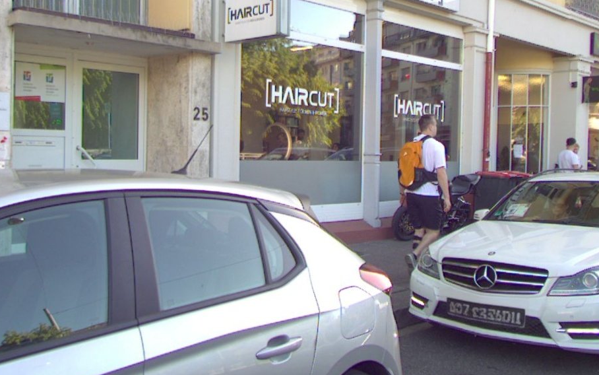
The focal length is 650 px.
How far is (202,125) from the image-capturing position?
303 inches

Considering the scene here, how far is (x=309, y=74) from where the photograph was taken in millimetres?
16131

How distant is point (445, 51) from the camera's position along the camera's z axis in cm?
1210

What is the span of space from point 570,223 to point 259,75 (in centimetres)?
1050

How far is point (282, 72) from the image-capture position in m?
16.0

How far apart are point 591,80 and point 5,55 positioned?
44.7 feet

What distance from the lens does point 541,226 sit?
5811 mm

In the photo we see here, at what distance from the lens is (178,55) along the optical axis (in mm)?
7715

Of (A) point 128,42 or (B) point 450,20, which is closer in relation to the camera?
(A) point 128,42

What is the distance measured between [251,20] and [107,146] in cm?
280

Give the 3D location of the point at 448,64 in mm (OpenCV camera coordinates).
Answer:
(2681, -2183, 12287)

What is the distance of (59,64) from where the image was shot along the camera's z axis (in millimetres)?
7203

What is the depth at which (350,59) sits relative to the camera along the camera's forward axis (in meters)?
10.3

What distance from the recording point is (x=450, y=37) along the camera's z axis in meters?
12.1

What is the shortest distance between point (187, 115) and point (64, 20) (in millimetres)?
1935

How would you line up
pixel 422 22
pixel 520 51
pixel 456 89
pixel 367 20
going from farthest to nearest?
pixel 520 51
pixel 456 89
pixel 422 22
pixel 367 20

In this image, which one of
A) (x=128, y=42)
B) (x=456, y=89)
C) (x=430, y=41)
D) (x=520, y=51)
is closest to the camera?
(x=128, y=42)

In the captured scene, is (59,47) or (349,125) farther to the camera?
(349,125)

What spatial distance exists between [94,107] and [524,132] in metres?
10.8

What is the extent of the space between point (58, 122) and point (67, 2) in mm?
1356

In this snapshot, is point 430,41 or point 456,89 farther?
point 430,41

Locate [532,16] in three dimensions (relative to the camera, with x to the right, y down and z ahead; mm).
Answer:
(4665, -3361, 13807)

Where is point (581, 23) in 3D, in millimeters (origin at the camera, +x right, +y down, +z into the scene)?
(6386, -3635, 15680)
